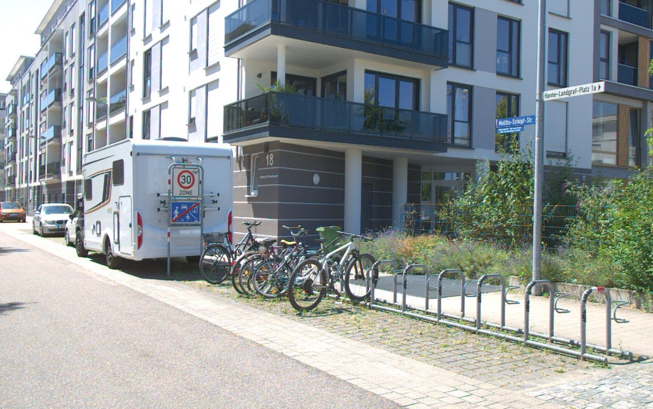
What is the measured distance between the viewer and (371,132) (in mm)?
21099

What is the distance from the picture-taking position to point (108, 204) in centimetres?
1483

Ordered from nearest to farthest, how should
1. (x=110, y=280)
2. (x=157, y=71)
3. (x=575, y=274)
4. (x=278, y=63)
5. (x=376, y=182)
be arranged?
(x=575, y=274) < (x=110, y=280) < (x=278, y=63) < (x=376, y=182) < (x=157, y=71)

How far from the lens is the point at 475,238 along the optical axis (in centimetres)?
1311

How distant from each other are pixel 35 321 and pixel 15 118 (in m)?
81.2

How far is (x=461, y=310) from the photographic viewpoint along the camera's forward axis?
331 inches

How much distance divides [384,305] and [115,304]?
399cm

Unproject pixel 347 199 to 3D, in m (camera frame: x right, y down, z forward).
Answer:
(0.71, -0.15, 20.90)

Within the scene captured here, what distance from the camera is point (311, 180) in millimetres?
20387

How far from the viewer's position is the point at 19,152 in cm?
7542

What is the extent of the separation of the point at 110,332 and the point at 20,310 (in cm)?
247

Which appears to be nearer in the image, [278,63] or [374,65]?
[278,63]

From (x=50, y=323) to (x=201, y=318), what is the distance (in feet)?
6.21

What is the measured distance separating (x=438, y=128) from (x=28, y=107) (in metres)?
60.5

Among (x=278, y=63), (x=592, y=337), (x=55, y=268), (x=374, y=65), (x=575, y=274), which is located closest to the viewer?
(x=592, y=337)

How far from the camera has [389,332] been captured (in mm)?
7097

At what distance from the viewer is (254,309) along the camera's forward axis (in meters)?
8.74

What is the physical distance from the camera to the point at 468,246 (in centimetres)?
1270

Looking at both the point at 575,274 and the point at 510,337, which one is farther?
the point at 575,274

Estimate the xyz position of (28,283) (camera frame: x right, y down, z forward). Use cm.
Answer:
(-567, 142, 1188)

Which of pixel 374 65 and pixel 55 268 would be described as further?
pixel 374 65

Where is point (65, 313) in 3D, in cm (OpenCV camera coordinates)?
(-362, 144, 866)

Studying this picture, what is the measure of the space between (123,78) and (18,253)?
69.1ft
